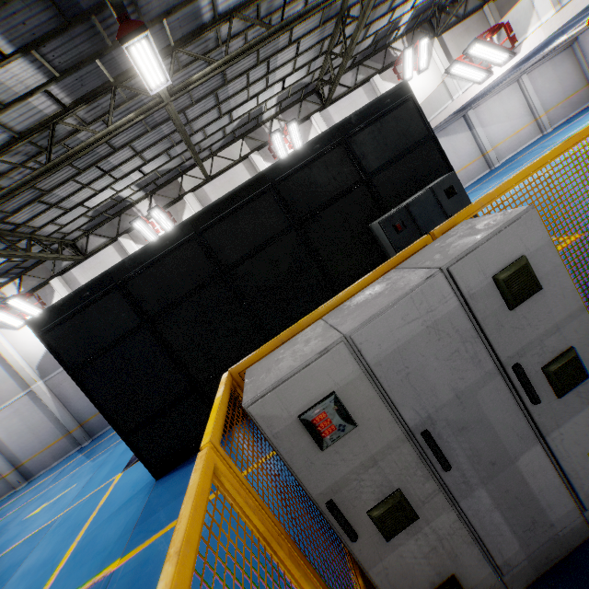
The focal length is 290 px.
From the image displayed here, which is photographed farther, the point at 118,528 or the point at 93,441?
the point at 93,441

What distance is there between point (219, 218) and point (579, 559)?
22.2 ft

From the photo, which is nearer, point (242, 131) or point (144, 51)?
point (144, 51)

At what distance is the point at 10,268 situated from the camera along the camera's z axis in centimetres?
1392

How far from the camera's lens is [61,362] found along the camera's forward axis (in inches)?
251

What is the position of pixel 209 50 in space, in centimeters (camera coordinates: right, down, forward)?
(-263, -756, 911)

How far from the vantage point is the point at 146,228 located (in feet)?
48.6

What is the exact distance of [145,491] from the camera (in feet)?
21.9

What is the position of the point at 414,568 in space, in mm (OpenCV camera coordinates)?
(753, 1718, 1848)

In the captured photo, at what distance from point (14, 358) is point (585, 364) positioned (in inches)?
824

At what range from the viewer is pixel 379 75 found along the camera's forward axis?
53.9 ft

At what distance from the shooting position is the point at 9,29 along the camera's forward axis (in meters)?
5.66

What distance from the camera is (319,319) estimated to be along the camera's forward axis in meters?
2.26

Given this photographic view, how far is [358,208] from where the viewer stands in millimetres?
6988

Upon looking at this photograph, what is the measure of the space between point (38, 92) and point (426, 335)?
10.0m

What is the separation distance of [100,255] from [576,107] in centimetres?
2918

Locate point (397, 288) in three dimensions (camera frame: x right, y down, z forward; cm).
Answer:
(65, -4, 186)

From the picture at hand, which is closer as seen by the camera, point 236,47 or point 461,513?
point 461,513

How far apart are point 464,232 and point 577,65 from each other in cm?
2626

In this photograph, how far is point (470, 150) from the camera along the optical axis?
1748cm

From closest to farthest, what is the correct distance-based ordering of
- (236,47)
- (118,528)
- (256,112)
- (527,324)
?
1. (527,324)
2. (118,528)
3. (236,47)
4. (256,112)

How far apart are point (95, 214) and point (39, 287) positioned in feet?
16.4

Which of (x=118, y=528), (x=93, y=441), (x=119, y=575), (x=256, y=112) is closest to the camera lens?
(x=119, y=575)
